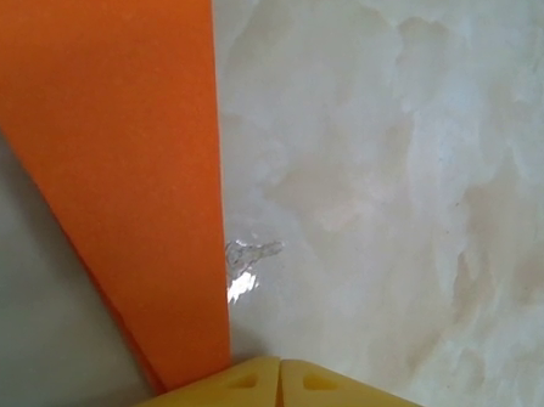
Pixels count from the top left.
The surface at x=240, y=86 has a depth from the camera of 8 centimetres.
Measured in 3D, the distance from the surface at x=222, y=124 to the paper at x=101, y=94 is 2 centimetres.
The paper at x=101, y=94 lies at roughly 7 centimetres from the camera.
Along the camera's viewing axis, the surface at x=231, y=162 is 8 centimetres out.
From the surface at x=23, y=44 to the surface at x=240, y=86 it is 4 centimetres.
